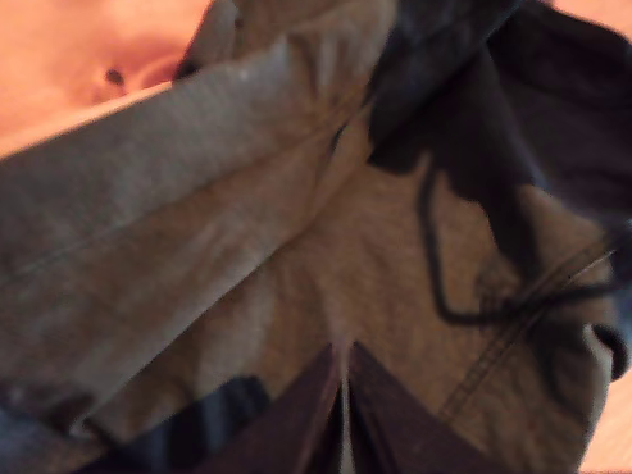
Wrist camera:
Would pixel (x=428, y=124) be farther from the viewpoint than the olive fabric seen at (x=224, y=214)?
yep

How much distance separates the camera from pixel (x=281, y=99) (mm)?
205 mm

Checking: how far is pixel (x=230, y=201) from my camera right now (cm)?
19.0 cm

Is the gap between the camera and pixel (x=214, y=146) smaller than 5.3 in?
nope

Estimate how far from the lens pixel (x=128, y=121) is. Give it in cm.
17.7 cm

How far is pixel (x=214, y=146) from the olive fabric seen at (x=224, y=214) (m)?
0.022 m

